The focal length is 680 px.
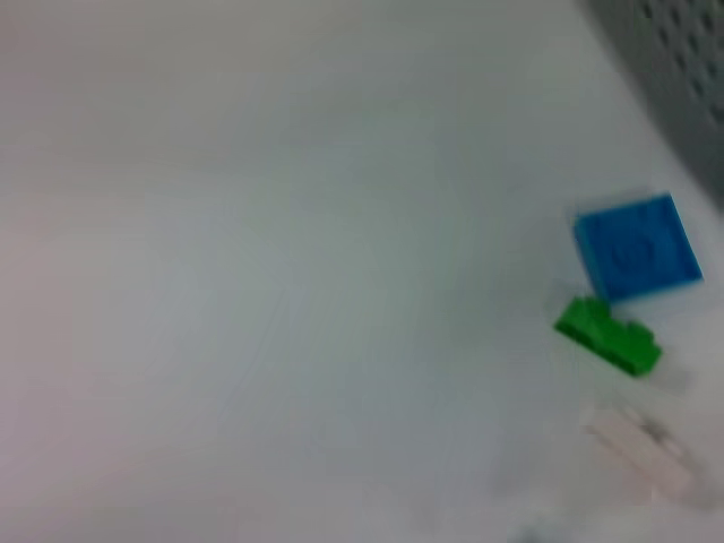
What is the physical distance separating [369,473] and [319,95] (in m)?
0.145

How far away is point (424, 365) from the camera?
0.238 metres

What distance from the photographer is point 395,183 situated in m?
0.259

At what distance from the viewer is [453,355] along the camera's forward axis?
9.40 inches

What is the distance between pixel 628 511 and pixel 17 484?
20.4cm

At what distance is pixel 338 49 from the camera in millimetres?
278

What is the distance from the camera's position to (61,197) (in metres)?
0.266

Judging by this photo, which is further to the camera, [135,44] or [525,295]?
[135,44]

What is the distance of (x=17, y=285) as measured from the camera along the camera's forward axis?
0.256 meters

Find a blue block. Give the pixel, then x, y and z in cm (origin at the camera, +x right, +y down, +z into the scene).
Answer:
(636, 250), at (9.1, -0.8, 23.5)

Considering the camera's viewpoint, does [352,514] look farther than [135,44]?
No

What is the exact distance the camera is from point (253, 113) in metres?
0.271

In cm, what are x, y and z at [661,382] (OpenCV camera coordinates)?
(9.8, 3.6, 23.2)

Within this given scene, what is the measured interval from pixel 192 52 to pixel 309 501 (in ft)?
0.596

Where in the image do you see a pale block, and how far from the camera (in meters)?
(639, 442), 0.222 meters

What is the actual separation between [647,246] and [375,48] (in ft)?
0.426

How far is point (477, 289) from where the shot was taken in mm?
245

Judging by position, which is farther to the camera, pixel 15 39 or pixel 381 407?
pixel 15 39

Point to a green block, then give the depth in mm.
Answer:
(610, 335), 221 mm

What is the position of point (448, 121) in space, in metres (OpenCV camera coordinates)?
(0.031, -0.059, 0.265)
